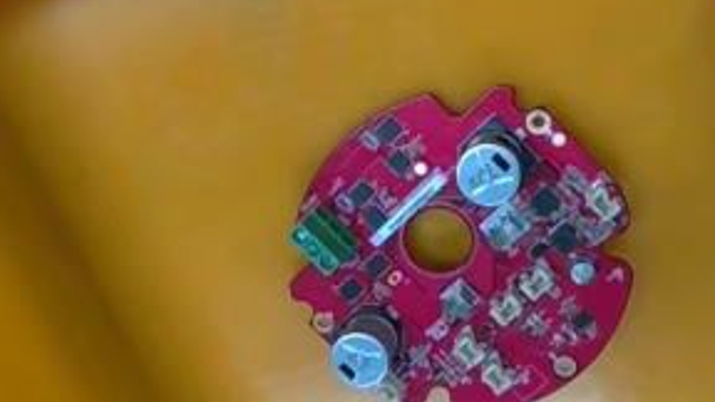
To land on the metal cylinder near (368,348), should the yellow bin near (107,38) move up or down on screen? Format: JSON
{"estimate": "down"}
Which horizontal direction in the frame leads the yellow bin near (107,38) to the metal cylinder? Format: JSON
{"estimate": "right"}
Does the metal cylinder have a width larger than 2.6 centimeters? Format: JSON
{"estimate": false}
